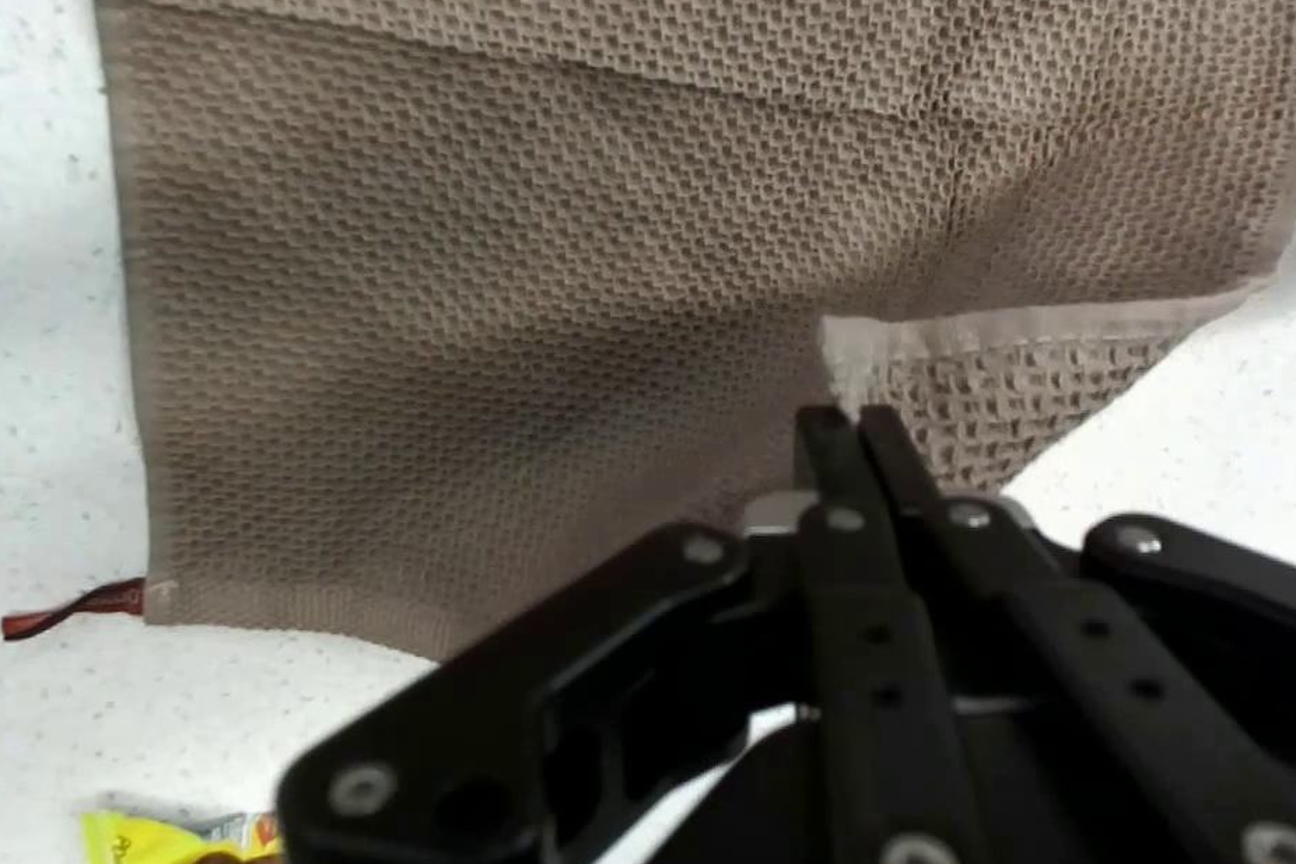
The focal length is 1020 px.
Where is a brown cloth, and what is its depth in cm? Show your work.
Position in the image: (564, 126)
Edges: (126, 263), (1274, 263)
Apparent size = 1274 - 126 = 1148 px
Physical size ≈ 32.0 cm
Distance from the camera = focal length * physical size / apparent size = 1020 * 32.0 / 1148 = 28.4 cm
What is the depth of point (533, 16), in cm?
27.2
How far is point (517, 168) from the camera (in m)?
0.290
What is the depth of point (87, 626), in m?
0.330
